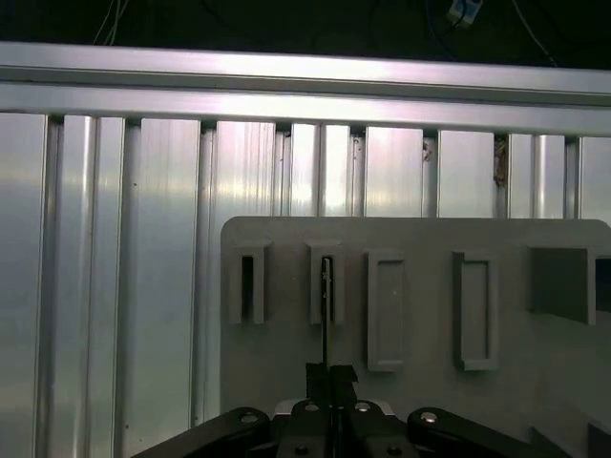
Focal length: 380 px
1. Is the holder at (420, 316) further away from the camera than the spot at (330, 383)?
yes
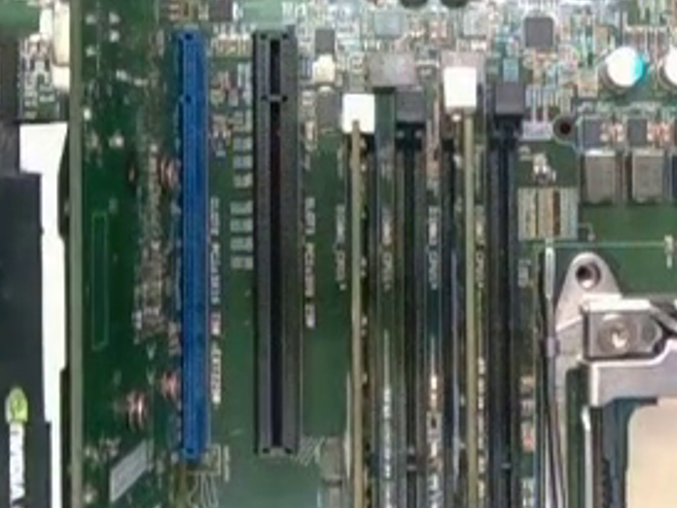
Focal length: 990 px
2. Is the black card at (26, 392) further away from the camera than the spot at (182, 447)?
no
